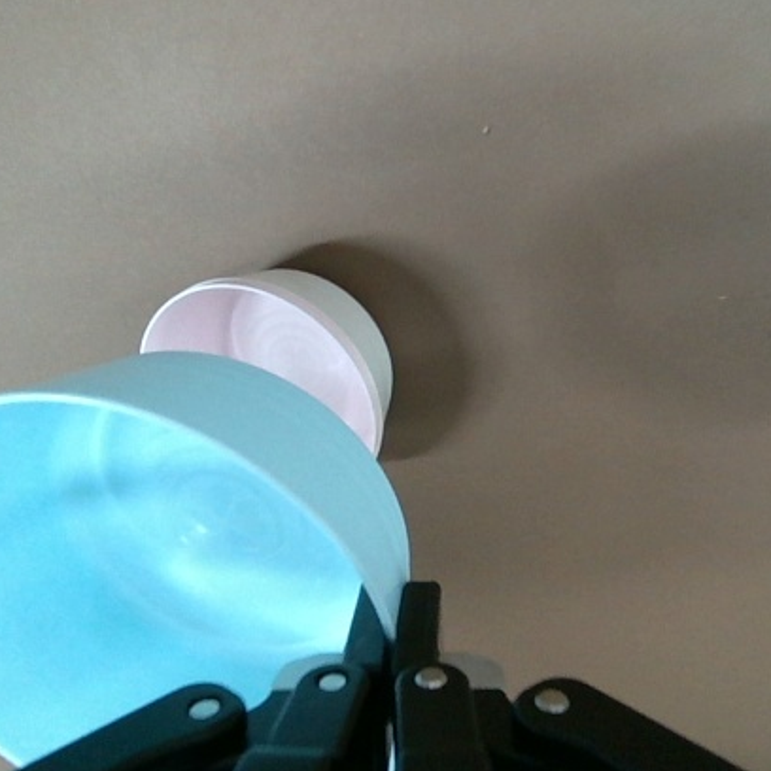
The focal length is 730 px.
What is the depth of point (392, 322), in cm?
35.0
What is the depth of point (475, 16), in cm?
28.4
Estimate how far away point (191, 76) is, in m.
0.33
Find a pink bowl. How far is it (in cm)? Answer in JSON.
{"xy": [284, 342], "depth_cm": 33.9}
